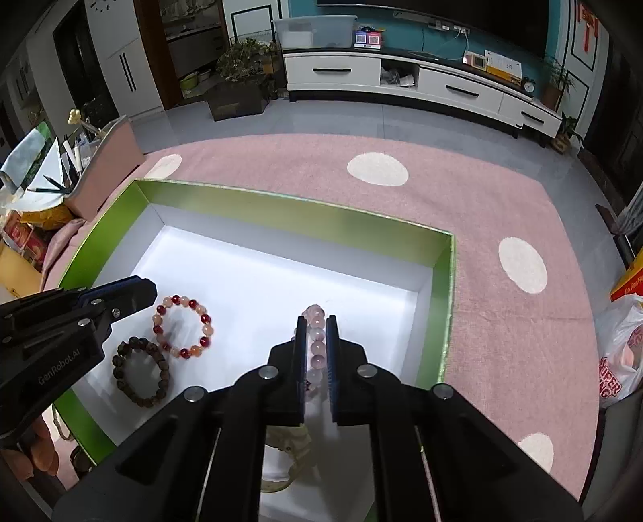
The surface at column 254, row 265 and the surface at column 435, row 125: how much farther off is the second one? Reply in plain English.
Around 101.6 cm deeper.

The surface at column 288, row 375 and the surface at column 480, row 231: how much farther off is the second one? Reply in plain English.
Around 13.7 cm deeper.

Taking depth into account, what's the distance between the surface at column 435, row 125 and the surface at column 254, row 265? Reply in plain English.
They're about 152.3 cm apart.

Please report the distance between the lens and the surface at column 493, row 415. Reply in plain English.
Somewhere near 12.3 cm.

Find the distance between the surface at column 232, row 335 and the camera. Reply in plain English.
Around 17.5 cm.

